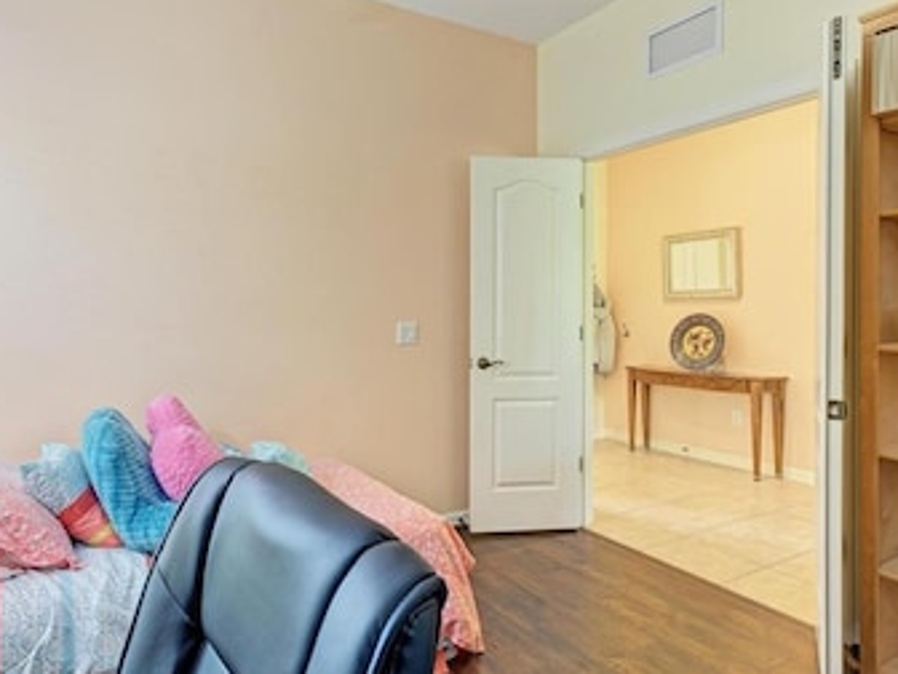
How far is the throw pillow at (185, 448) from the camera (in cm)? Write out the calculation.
Edge pixels: (150, 403), (207, 469)
Physical span ≈ 28.5 cm
Span in the image = √((207 − 150)² + (469 − 403)²) = 87 px
Focal length ≈ 670 px
Distance = focal length × physical span ÷ span in the image = 670 × 28.5 ÷ 87 = 219.5 cm
